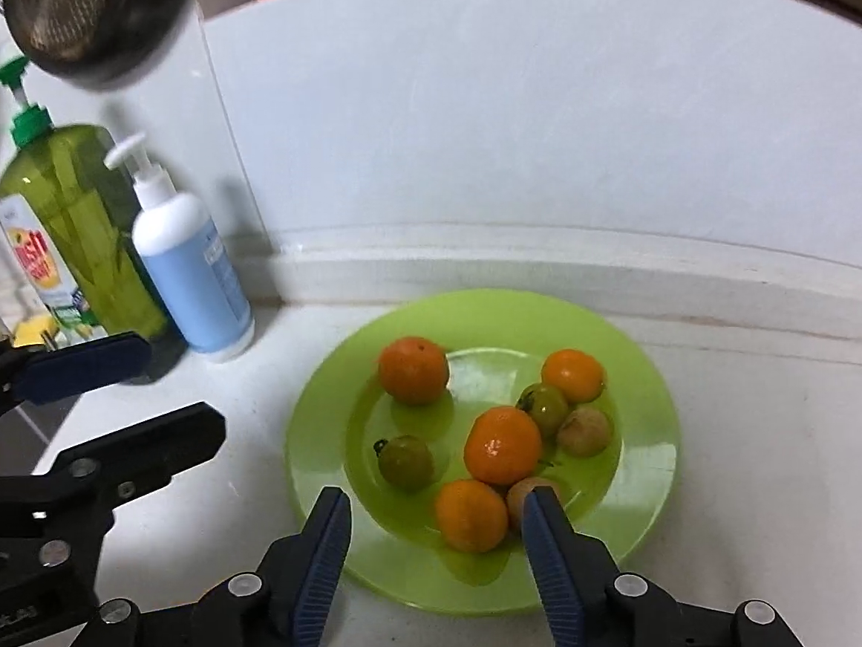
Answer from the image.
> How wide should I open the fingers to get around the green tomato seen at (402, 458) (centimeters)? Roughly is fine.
3 cm
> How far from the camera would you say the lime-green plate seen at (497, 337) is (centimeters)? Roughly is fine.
30 cm
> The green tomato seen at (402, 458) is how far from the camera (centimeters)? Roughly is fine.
23 cm
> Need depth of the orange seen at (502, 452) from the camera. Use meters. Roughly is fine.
0.21 m
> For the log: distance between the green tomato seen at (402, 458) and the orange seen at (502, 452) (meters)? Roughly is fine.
0.05 m
